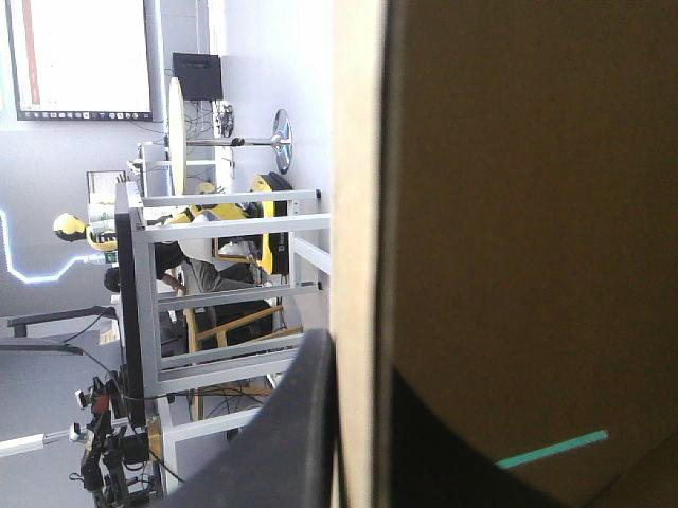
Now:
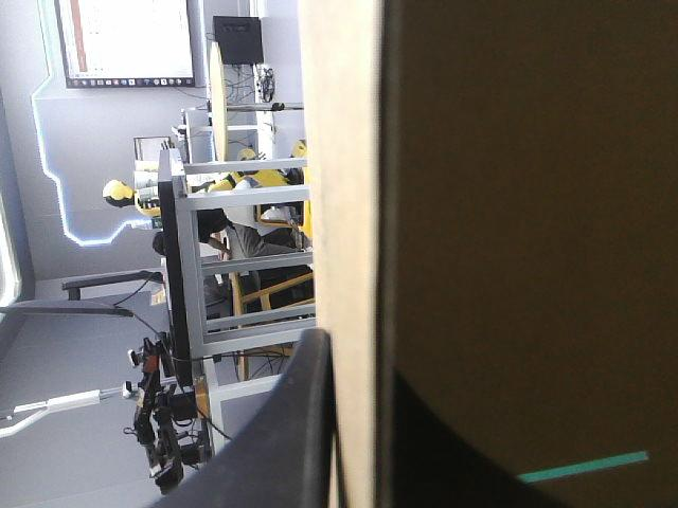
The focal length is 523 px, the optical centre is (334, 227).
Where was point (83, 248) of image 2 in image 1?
[27, 285]
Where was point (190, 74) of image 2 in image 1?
[147, 109]
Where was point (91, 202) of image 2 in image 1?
[39, 237]
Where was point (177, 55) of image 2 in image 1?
[134, 89]
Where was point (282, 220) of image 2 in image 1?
[240, 255]
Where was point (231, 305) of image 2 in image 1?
[186, 342]
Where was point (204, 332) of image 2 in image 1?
[159, 370]
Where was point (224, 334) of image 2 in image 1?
[179, 372]
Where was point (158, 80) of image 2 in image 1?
[114, 114]
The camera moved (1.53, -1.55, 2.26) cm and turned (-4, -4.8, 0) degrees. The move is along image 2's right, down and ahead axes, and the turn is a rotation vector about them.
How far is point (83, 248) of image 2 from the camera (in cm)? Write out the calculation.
In image 1: (27, 285)
Lens distortion: small
With the camera's turn undone = (27, 285) rotated by (4, 4.8, 0) degrees = (85, 247)
Shift in x = 85 − 83 = 2 px, too small to triangulate
Depth by eye ≈ 433.8 cm
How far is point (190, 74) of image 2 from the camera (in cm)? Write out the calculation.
In image 1: (147, 109)
Lens distortion: small
With the camera's turn undone = (147, 109) rotated by (4, 4.8, 0) degrees = (192, 74)
Shift in x = 192 − 190 = 2 px, too small to triangulate
Depth by eye ≈ 396.2 cm
